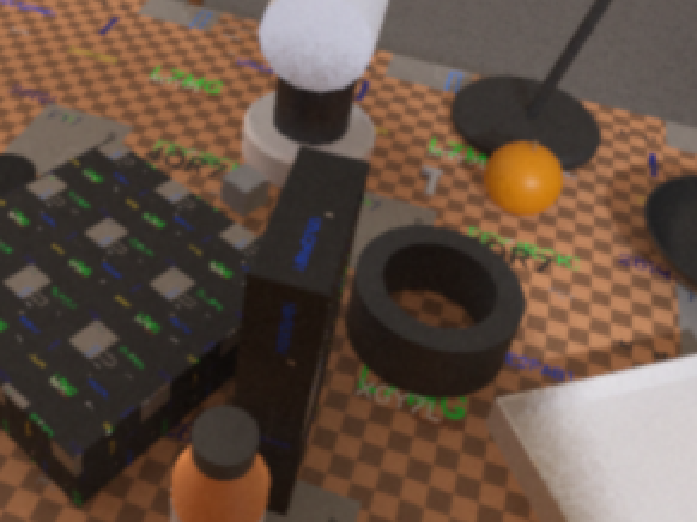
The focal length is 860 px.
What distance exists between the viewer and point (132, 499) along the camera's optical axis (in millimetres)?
491

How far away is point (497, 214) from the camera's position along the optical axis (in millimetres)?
714

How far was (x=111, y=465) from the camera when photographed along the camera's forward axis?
1.591ft

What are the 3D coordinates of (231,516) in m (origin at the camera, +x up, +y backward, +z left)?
(-0.113, -0.398, 0.054)

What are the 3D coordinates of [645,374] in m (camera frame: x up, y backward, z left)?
(-0.071, -0.593, -0.190)

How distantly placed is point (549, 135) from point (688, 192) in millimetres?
121

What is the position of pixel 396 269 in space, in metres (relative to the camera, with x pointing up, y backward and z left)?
(-0.005, -0.614, -0.032)

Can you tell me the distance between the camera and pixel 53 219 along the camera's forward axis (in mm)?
563

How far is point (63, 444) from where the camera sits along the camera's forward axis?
0.45 m

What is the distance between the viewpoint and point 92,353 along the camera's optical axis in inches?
19.44

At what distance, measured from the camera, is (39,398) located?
467 mm

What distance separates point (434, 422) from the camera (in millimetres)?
562

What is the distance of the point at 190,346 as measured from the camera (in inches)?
20.04
